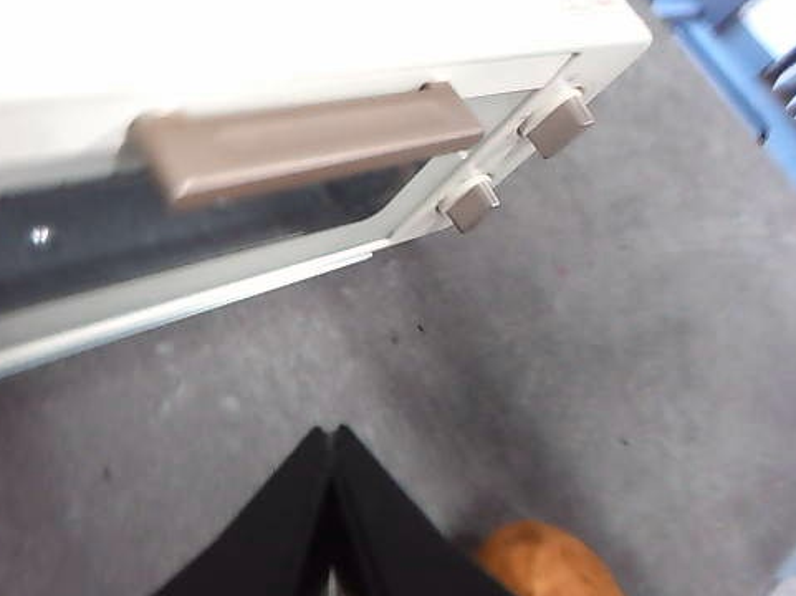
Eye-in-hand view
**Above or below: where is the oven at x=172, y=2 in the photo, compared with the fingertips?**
above

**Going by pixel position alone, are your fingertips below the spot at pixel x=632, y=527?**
no

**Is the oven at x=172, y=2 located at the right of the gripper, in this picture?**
no

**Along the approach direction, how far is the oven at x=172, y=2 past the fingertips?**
~12.6 cm

